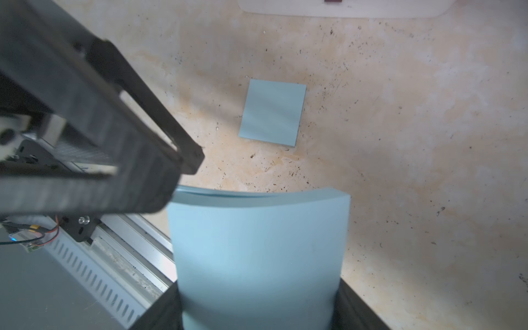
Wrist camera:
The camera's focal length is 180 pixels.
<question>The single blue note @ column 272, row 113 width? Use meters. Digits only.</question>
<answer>0.076</answer>
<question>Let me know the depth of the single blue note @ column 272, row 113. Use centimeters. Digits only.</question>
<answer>24.2</answer>
